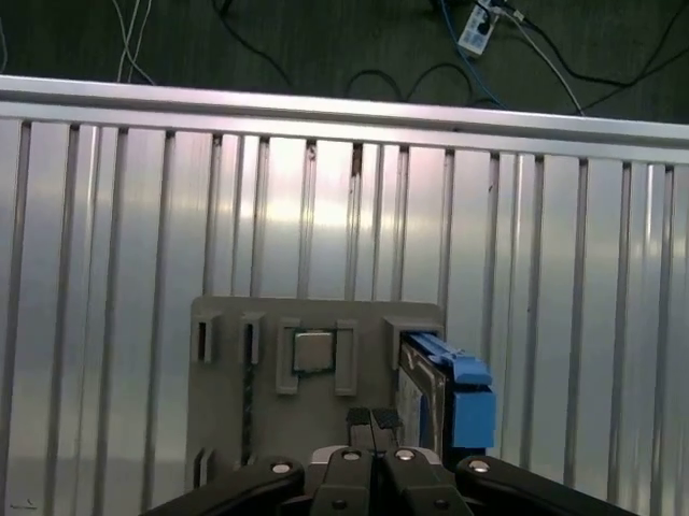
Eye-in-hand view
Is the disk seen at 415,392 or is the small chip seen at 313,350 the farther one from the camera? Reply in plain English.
Of the disk seen at 415,392 and the small chip seen at 313,350, the more distant from the viewpoint is the small chip.
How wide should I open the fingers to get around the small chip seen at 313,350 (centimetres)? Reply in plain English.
Side to side, the width of the small chip seen at 313,350 is about 3.0 centimetres.
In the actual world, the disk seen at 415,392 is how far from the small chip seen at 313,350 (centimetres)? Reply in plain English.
The 3D distance between the disk seen at 415,392 and the small chip seen at 313,350 comes to 10.4 centimetres.
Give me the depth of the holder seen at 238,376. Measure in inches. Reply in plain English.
The estimated depth of the holder seen at 238,376 from the camera is 13.8 inches.
